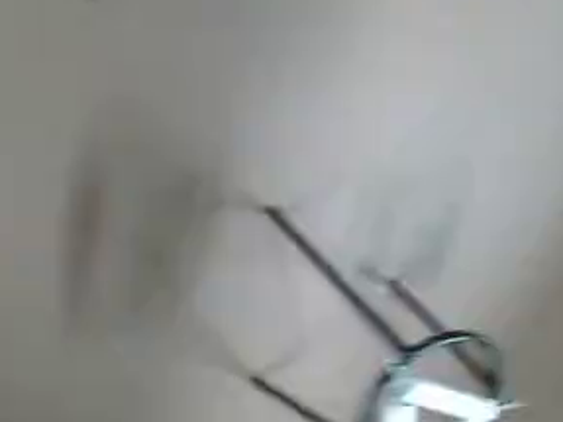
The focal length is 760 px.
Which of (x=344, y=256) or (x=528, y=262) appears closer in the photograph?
(x=344, y=256)

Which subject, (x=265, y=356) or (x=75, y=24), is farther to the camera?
(x=265, y=356)

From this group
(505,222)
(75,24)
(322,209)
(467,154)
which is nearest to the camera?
(75,24)

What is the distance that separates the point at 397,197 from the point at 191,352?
0.524ft

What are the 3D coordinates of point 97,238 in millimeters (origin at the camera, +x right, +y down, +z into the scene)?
(-99, 15, 398)

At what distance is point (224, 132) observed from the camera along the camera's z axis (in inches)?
16.22

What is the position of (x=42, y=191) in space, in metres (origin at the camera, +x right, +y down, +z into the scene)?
(-0.121, -0.010, 0.374)

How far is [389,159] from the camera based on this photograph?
0.473 m

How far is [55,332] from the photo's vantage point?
1.335 feet

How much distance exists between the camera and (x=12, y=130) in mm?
355

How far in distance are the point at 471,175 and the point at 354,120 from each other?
10.4 centimetres

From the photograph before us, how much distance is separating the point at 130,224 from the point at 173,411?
0.133 meters

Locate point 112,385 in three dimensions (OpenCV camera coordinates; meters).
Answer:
(-0.099, 0.103, 0.438)

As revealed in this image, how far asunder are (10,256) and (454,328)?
12.70 inches

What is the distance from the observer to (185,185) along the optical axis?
0.412 metres

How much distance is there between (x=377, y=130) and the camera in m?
0.461

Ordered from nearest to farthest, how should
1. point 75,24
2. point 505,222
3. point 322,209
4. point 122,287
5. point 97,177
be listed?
1. point 75,24
2. point 97,177
3. point 122,287
4. point 322,209
5. point 505,222

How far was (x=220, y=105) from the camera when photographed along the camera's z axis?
15.93 inches

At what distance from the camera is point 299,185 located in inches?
17.64

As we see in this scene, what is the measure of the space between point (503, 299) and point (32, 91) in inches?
14.70

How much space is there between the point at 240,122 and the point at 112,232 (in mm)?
91

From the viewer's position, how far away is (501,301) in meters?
0.573
